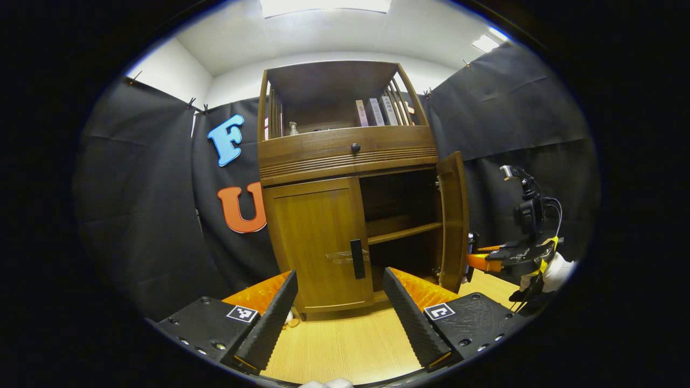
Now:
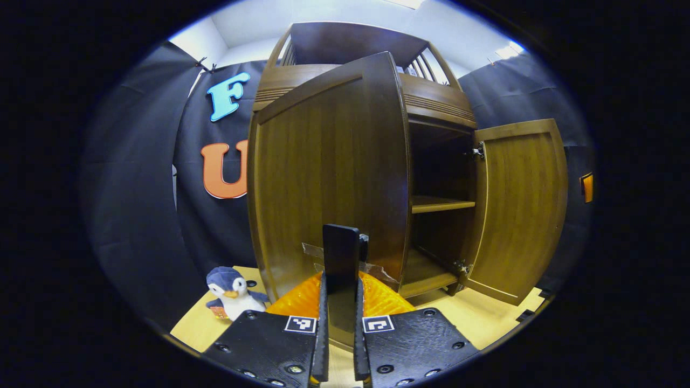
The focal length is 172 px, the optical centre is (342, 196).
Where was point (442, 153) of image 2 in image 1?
[416, 181]
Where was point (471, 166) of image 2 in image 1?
[435, 195]
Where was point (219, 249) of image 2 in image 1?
[246, 272]
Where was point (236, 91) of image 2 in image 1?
[235, 136]
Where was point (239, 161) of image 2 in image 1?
[253, 201]
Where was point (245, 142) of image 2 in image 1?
[254, 184]
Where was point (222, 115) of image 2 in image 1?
[228, 160]
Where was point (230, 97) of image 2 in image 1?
[231, 142]
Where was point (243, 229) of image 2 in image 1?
[266, 254]
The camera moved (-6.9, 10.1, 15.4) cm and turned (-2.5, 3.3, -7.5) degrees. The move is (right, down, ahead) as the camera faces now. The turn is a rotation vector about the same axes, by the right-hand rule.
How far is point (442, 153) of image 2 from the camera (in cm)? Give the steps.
Match in image 1: (416, 181)
Lens distortion: too large to triangulate
Depth: about 48.1 cm
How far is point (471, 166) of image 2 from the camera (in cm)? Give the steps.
Match in image 1: (435, 195)
Lens distortion: too large to triangulate
Depth: about 35.4 cm
